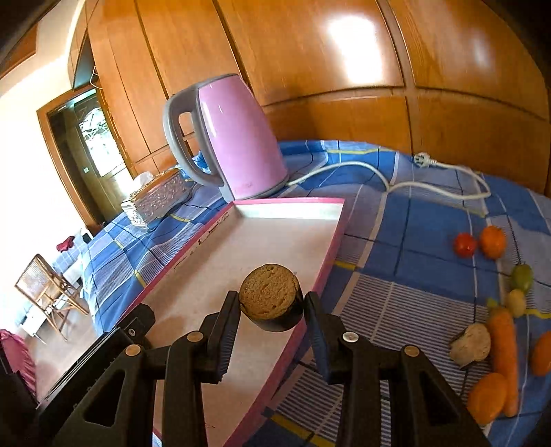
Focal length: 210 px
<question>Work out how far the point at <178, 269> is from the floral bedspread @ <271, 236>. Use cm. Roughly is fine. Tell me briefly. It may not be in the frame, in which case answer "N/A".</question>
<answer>N/A</answer>
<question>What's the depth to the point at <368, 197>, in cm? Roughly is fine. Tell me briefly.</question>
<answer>Depth: 27 cm.</answer>
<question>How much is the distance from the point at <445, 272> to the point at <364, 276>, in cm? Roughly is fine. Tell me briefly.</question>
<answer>That's roughly 9 cm.</answer>
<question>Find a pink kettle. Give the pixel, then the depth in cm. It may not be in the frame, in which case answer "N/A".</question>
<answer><238, 137>, 32 cm</answer>
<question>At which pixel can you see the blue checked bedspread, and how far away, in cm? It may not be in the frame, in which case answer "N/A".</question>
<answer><413, 223>, 22 cm</answer>
